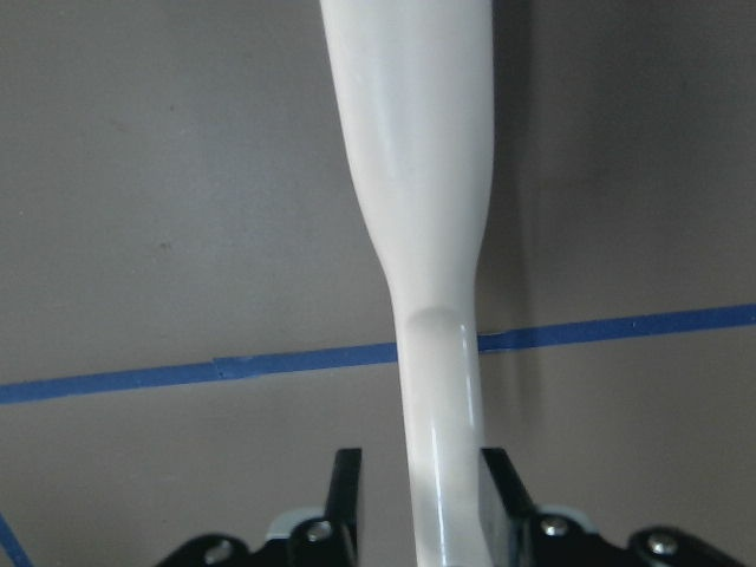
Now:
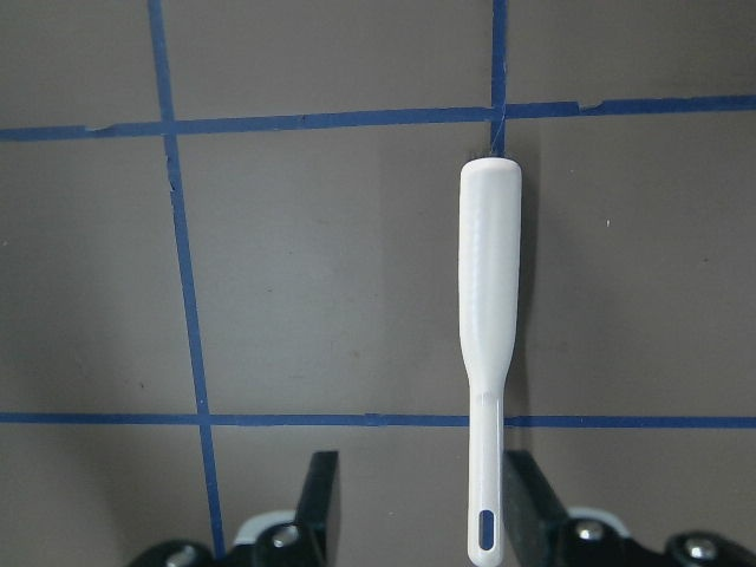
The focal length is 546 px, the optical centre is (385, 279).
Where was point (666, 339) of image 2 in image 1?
out of view
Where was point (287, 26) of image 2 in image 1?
out of view
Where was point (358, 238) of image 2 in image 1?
out of view
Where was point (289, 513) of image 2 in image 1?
[129, 530]
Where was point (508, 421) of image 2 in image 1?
[489, 341]
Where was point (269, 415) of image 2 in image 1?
[34, 381]
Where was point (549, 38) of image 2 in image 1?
out of view
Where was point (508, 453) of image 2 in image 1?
[496, 399]
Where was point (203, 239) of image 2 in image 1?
out of view
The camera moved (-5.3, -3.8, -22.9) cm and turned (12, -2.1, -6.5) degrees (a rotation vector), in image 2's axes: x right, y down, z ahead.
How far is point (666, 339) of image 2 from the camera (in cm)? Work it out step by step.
Match in image 1: out of view, so can't triangulate
Estimated depth ≈ 41.4 cm
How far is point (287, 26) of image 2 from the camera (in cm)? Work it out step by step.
Match in image 1: out of view, so can't triangulate
Estimated depth ≈ 38.0 cm
